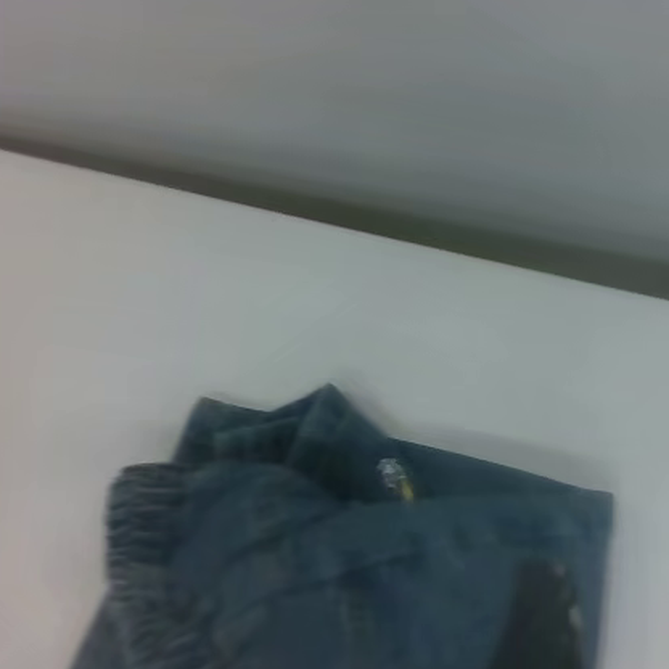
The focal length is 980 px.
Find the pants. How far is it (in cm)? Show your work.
Pixel: (320, 610)
Edge pixels: (106, 562), (605, 562)
Apparent size = 605 − 106 = 499 px
Physical size ≈ 26.6 cm
Distance from the camera = focal length × physical size / apparent size = 980 × 26.6 / 499 = 52.2 cm
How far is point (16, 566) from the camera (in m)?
0.56
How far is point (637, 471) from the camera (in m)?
0.50
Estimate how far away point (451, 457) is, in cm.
53.4
